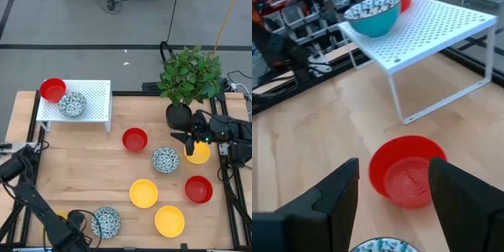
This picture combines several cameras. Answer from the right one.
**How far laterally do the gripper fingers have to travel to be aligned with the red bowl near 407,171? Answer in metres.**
right: 0.052 metres

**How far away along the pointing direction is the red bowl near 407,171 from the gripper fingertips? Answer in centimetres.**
23.5 centimetres

